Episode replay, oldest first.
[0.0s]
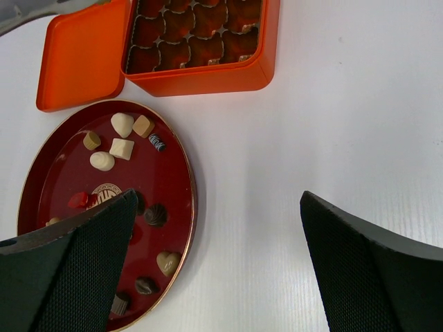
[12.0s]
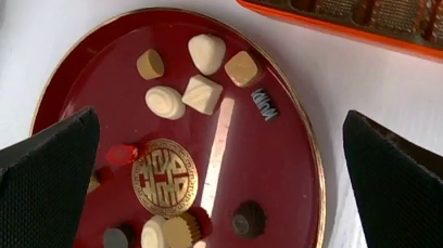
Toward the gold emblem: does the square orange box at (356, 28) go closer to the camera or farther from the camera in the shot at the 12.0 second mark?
Farther.
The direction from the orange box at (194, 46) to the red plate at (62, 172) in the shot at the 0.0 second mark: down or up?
Down.
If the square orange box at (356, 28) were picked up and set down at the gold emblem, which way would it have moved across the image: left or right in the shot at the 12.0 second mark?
Left.
